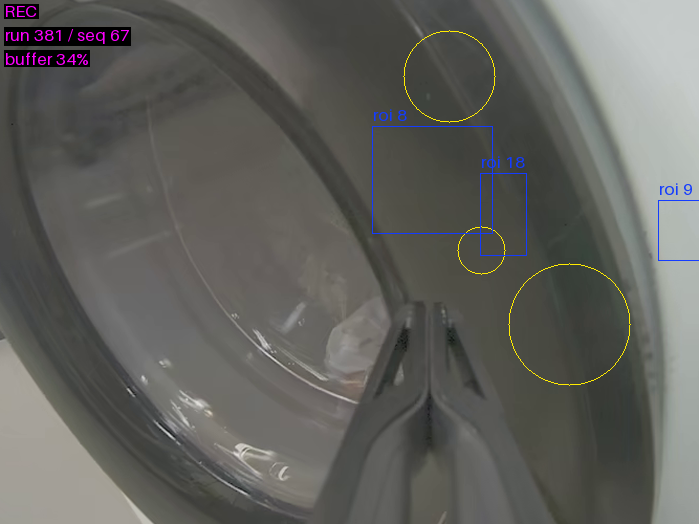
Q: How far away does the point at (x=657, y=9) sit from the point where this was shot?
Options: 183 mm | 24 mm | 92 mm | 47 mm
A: 92 mm
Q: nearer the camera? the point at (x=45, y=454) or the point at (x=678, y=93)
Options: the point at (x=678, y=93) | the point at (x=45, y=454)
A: the point at (x=678, y=93)
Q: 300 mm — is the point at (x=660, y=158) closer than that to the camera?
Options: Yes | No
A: Yes
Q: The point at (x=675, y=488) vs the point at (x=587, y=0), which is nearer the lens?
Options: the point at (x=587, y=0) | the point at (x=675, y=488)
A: the point at (x=587, y=0)
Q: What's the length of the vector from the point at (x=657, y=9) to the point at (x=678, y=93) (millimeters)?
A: 18 mm
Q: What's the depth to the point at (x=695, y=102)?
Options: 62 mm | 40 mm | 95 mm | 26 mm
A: 95 mm
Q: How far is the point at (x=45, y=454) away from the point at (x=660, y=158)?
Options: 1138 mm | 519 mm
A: 1138 mm
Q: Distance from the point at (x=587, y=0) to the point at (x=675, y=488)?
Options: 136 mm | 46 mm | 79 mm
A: 136 mm
